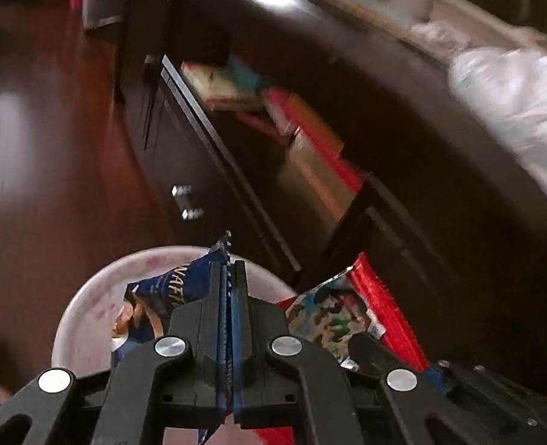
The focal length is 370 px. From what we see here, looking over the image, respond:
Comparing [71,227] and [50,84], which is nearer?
[71,227]

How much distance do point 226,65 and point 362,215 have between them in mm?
615

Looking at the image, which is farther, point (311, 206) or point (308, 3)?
point (311, 206)

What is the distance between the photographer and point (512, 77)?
206 millimetres

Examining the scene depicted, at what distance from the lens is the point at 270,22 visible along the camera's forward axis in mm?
400

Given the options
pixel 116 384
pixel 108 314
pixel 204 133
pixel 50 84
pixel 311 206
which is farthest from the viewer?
pixel 50 84

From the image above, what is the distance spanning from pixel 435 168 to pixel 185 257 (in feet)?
0.745

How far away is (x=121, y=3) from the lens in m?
1.468

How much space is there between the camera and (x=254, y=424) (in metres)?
0.072

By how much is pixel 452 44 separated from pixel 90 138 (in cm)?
108.6

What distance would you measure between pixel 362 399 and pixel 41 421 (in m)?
0.065

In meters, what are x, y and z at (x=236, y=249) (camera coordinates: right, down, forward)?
(-0.056, 0.042, 0.570)

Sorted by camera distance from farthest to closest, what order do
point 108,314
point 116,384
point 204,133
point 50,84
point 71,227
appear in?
1. point 50,84
2. point 71,227
3. point 204,133
4. point 108,314
5. point 116,384

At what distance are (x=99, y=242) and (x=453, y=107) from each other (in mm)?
834

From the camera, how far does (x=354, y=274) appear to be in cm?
20.1

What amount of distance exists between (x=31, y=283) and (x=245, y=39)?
0.685 meters

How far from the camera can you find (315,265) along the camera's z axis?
418mm

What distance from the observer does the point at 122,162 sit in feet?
3.475

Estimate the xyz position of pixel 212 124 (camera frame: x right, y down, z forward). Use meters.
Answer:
(-0.104, -0.169, 0.620)

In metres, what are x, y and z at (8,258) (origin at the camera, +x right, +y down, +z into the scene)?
(-0.614, 0.104, 0.706)

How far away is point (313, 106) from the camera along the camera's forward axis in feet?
1.237

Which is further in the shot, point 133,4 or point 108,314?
point 133,4

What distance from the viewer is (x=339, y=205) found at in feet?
1.833
